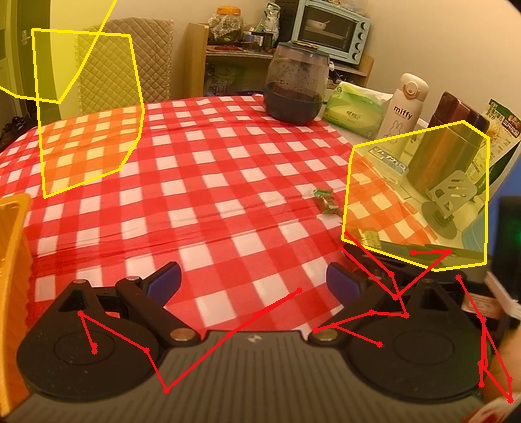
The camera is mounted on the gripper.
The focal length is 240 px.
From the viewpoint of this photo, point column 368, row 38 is 101 centimeters away.
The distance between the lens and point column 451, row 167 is 33 centimeters.
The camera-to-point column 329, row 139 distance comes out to 45 centimeters.
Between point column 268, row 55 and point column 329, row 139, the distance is 67 centimeters.
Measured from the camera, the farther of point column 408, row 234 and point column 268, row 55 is point column 268, row 55.
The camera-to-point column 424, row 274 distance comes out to 13 centimeters.
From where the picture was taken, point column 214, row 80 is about 118 centimeters away.
